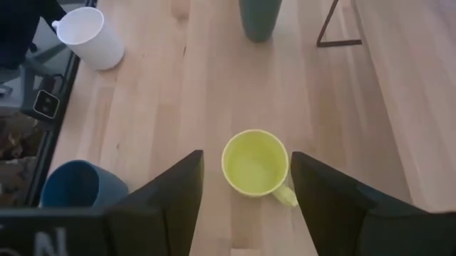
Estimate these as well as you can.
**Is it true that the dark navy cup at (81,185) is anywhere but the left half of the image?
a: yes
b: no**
b: no

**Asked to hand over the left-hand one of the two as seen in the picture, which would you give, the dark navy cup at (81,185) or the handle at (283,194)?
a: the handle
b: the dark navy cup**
b: the dark navy cup

